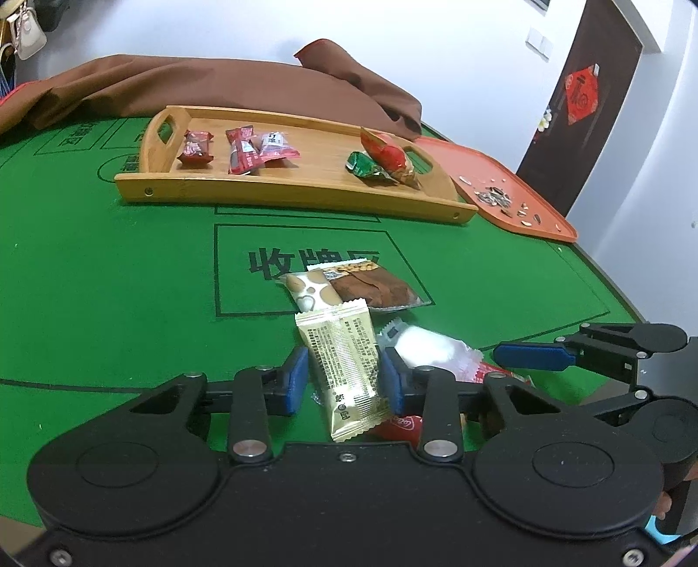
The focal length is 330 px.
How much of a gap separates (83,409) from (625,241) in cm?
254.4

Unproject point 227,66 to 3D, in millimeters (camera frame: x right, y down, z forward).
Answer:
(-204, -353, 443)

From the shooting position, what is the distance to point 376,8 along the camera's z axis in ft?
2.595

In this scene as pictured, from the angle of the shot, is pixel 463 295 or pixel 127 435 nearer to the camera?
pixel 127 435

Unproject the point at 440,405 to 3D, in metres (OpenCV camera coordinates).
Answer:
(0.025, 0.035, 0.079)

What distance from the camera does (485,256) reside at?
336mm

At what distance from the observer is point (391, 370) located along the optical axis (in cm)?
12.0

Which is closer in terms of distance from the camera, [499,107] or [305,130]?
[305,130]

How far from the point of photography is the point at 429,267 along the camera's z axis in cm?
28.4

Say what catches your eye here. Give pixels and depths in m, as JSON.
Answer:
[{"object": "gold wafer pack", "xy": [343, 371], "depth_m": 0.147}, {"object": "green bench", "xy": [109, 284], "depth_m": 0.168}]

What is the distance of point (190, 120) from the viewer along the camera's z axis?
1.277 ft

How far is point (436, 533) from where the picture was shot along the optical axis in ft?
0.123

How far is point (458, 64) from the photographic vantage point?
99.3 cm

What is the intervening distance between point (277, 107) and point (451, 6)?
0.911m

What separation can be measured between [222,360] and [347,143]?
391 mm

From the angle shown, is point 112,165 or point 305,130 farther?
point 305,130

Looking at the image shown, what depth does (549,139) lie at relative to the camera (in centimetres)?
150.8

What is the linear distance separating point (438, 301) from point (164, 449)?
227 mm
